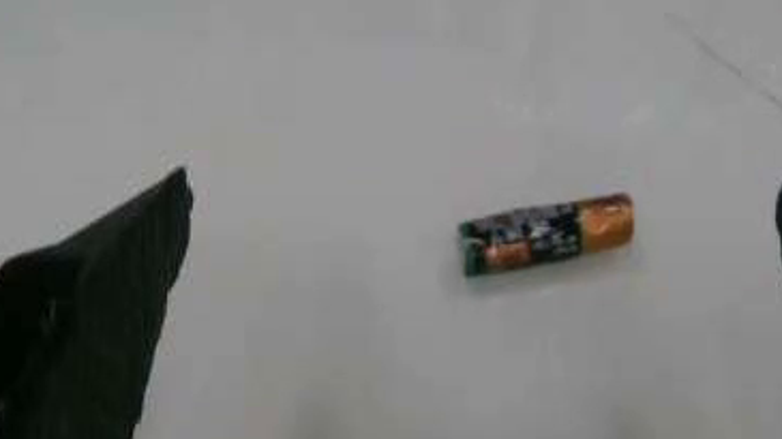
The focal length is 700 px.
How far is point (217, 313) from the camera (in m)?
0.171
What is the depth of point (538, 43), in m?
0.232
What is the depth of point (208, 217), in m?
0.190
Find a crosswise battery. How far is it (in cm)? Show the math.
Location: (547, 234)
Opposite edges: (461, 250), (632, 217)
Size in the image = √((632 - 461)² + (250 - 217)²) = 174 px
Physical size ≈ 4.4 cm
Distance = focal length · physical size / size in the image = 700 · 4.4 / 174 = 17.7 cm
